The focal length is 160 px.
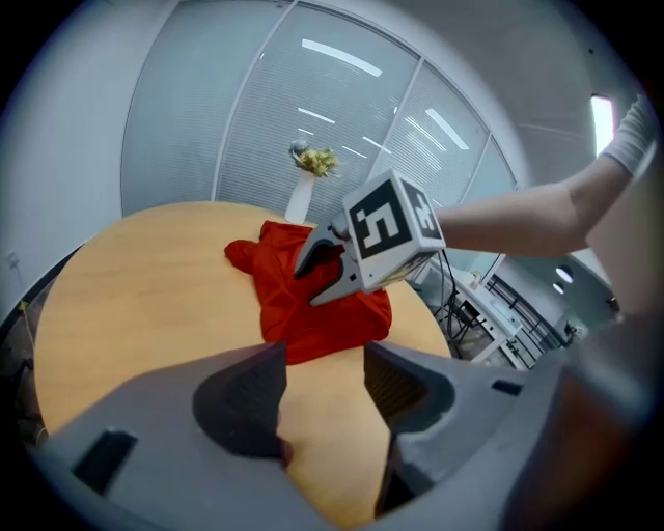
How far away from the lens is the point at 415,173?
1136 millimetres

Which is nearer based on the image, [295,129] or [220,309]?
[220,309]

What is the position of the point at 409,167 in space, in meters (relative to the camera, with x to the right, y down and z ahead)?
(0.664, -0.816, 1.101)

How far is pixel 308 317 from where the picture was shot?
0.786ft

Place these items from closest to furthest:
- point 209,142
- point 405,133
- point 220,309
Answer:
point 220,309 < point 209,142 < point 405,133

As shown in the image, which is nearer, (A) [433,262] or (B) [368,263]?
(B) [368,263]

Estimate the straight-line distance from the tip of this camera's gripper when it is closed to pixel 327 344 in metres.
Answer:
0.136

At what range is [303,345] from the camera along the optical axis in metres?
0.206

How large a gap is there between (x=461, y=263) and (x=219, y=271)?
2.656 m

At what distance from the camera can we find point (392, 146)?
1.001 metres

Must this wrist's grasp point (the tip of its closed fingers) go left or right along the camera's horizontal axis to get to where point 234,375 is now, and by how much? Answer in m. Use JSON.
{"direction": "left", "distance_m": 0.044}

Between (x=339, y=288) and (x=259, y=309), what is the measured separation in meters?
0.141

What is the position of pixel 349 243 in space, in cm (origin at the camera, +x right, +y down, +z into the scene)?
(2.3, -2.6, 18.5)

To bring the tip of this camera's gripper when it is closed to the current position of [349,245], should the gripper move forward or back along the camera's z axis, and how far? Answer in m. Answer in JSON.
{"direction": "forward", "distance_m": 0.075}

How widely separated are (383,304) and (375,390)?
0.933ft

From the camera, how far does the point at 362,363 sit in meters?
0.223

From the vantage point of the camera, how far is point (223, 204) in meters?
0.584

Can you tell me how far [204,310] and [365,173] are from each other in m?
1.285

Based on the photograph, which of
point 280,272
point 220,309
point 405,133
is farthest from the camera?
point 405,133

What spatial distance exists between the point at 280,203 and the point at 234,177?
0.395 metres

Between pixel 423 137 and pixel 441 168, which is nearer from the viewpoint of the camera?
pixel 423 137

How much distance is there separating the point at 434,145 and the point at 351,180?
84.5 centimetres

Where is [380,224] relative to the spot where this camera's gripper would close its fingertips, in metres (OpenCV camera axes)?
(0.033, -0.087, 0.013)

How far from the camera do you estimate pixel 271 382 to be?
72 mm

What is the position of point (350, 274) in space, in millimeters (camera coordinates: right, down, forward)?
(25, 12, 188)

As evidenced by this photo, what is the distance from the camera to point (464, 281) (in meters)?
1.146

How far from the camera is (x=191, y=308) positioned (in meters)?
0.181
